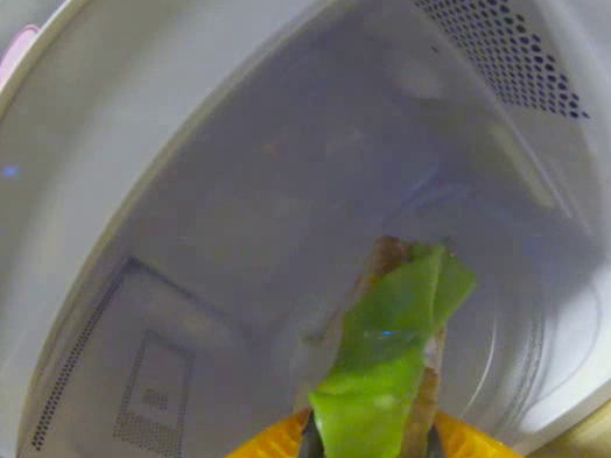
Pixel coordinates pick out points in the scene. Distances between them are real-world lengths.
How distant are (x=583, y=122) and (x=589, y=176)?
0.106 feet

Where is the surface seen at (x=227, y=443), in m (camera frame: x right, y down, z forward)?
(-0.064, 0.176, 0.230)

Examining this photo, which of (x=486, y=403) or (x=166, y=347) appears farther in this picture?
(x=166, y=347)

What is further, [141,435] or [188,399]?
[188,399]

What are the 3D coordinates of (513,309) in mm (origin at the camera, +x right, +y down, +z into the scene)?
(113, 49, 177)

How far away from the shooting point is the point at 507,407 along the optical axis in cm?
14.1

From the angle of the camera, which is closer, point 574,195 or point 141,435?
point 574,195

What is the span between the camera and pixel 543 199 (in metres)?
0.159

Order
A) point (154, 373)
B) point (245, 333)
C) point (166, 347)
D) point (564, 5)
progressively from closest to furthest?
point (564, 5)
point (154, 373)
point (166, 347)
point (245, 333)

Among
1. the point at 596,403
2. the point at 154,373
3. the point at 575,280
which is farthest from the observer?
the point at 154,373

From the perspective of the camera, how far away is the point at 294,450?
9.5cm

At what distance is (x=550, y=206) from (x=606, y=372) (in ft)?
0.322

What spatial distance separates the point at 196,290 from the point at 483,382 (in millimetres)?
284

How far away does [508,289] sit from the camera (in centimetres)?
18.8

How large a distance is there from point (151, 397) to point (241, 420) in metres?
0.075

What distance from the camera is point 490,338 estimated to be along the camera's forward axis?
17.6 centimetres

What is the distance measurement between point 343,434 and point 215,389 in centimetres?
23.1

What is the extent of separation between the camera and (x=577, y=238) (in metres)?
0.156

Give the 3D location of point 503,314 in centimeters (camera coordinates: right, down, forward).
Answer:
(10.8, 5.3, 18.1)

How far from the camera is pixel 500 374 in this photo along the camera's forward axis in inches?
6.13

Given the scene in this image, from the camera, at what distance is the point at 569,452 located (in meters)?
0.127

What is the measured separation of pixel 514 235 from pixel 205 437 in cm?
27.0

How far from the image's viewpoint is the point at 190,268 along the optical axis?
34.9 centimetres
